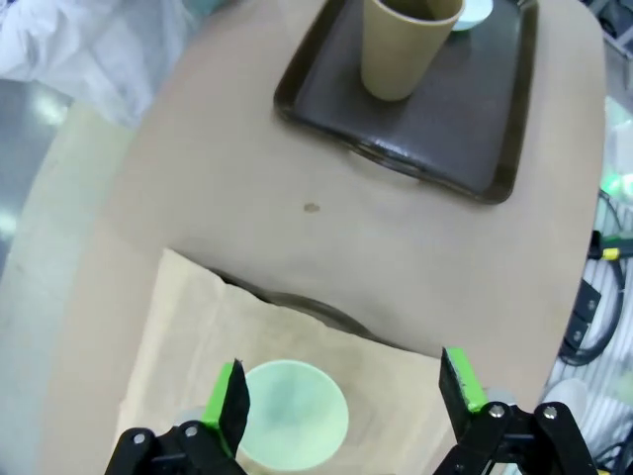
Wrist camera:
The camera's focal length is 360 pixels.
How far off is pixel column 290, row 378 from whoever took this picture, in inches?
12.4 in
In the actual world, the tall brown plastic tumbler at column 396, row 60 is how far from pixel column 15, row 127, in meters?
2.045 m
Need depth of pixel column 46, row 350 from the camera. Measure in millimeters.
1253 mm
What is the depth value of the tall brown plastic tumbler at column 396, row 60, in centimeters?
30.1 cm
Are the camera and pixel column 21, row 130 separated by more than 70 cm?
yes
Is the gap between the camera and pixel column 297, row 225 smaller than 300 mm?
no
